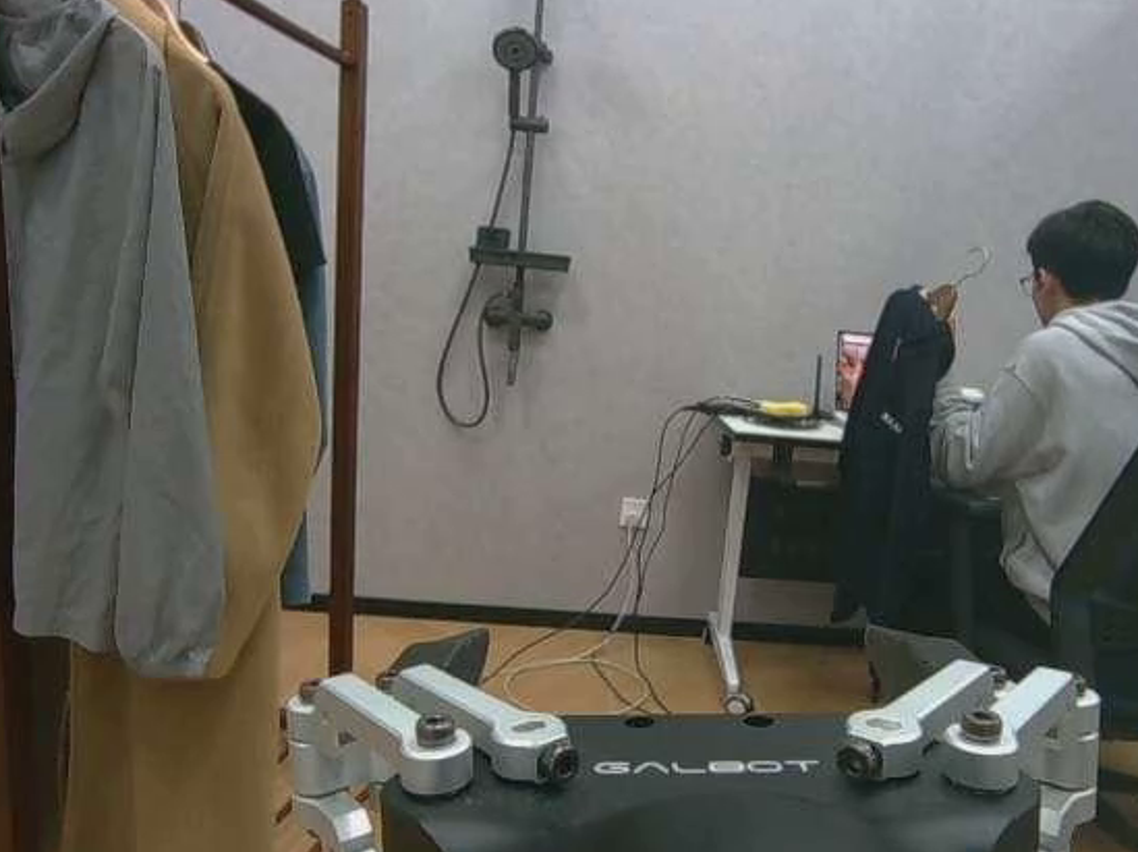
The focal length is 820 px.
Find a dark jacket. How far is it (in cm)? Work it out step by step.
Position in the image: (886, 444)
Opposite edges: (865, 610), (914, 289)
Span in pixels = sqrt((914 - 865)^2 + (610 - 289)^2) = 325 px
Real span: about 65.7 cm
Depth = focal length * real span / span in pixels = 820 * 65.7 / 325 = 165.8 cm
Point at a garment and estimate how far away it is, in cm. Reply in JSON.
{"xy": [1051, 436], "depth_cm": 149.0}
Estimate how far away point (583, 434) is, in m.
2.459
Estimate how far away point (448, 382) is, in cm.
240.8
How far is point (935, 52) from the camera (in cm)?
231.8
